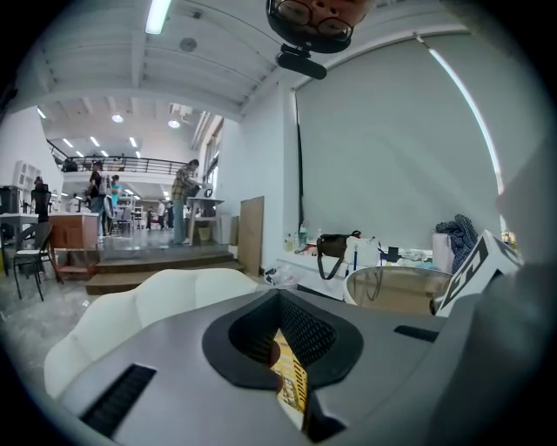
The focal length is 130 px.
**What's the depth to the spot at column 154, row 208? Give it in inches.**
It's about 164.8in away.

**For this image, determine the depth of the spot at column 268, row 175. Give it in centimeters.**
Close to 146.6cm.

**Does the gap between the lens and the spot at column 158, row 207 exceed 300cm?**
yes

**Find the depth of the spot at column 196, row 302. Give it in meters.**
Around 0.371m.

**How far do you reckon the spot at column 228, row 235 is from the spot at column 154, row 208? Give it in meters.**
About 4.698m, straight-line.

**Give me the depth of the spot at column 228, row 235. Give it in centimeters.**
210.9cm.

